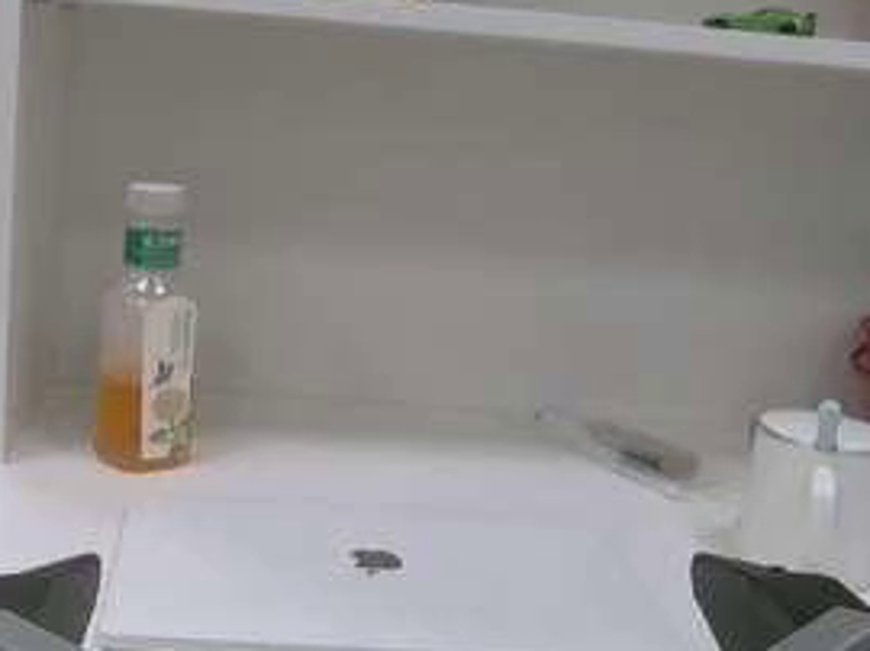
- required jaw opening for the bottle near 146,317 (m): 0.066
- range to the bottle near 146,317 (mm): 887
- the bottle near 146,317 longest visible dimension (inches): 8.0
